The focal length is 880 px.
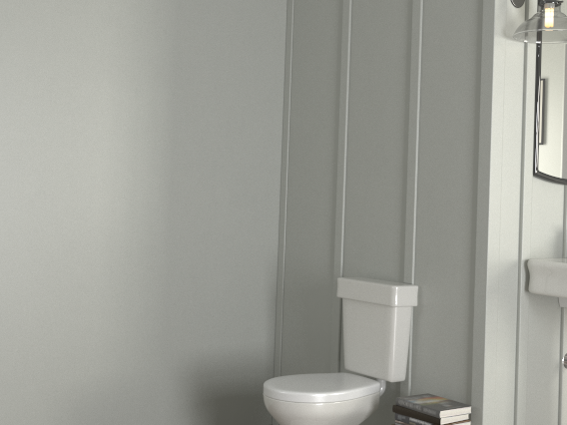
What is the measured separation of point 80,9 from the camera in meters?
3.28

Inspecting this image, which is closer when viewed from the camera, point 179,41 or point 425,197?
point 425,197

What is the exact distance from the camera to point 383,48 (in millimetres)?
3338

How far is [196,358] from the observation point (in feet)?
11.9

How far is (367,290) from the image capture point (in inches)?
126

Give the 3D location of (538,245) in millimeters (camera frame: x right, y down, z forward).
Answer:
(887, 116, 3067)

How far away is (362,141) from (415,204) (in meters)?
0.39

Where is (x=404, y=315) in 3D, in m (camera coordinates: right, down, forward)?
(0.43, 0.36, 3.14)

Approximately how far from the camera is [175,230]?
355cm

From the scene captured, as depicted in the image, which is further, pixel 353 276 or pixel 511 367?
pixel 353 276

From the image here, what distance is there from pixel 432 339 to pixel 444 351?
66 millimetres

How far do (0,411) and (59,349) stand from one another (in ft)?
0.95

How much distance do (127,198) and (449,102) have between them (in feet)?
4.21

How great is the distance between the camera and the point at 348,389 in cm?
302

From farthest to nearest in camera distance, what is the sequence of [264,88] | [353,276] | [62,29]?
1. [264,88]
2. [353,276]
3. [62,29]

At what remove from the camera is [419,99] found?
318cm

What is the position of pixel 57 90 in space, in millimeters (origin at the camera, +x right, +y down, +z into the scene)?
(-832, -451, 3242)

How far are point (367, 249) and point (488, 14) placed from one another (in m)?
1.01

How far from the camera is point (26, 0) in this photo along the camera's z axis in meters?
3.16

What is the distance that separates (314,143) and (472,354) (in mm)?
1162

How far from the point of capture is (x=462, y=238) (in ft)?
9.85

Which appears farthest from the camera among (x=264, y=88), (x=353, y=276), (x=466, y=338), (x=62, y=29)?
(x=264, y=88)
